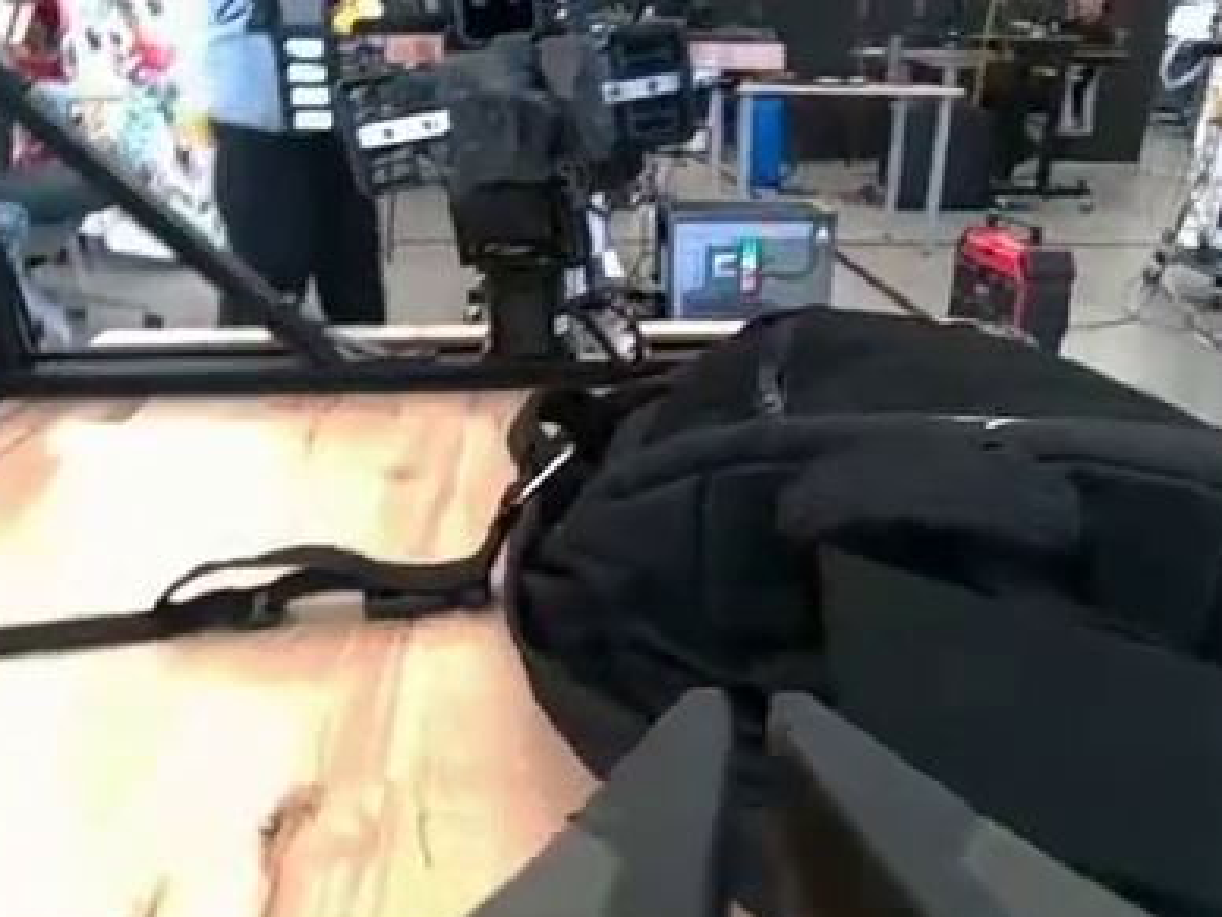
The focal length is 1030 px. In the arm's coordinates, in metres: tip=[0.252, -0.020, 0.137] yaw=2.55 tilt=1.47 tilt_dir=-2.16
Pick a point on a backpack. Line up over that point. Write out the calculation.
Backpack: pixel (1009, 540)
Going straight down, the gripper lands: below the picture
Offset right in the picture: about 0.065 m
Offset up in the picture: about 0.115 m
Picture right, in the arm's axes = (cos(yaw), sin(yaw)) = (cos(2.55), sin(2.55)) = (-0.830, 0.558)
Picture up, in the arm's axes = (-sin(yaw), cos(yaw)) = (-0.558, -0.830)
Move = offset right * picture right + offset up * picture up = 0.065 * (-0.830, 0.558) + 0.115 * (-0.558, -0.830) = (-0.118, -0.059) m
New position = tip + move = (0.252, -0.020) + (-0.118, -0.059) = (0.134, -0.079) m
Length of the move = sqrt((-0.118)^2 + (-0.059)^2) = 0.132 m
Lined up already (within 0.02 m)? 0.132 >= 0.02, so no
